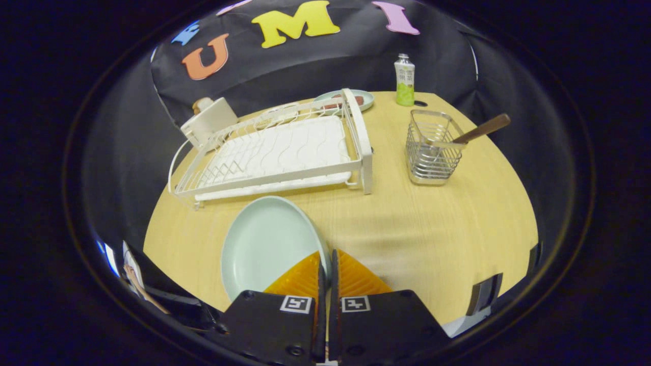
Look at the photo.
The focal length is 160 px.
The depth at pixel [437, 209] is 20.1 centimetres.
A string stretched from the pale green plate @ [264, 246] to the white container @ [210, 119] would measure 52.0 centimetres.
The camera is separated from the white dish rack @ [285, 150] by 36.8 centimetres.
The depth at the white container @ [210, 119] is 41.3 centimetres.
The distance from the camera to pixel [432, 179] comes out to 22.0 centimetres.
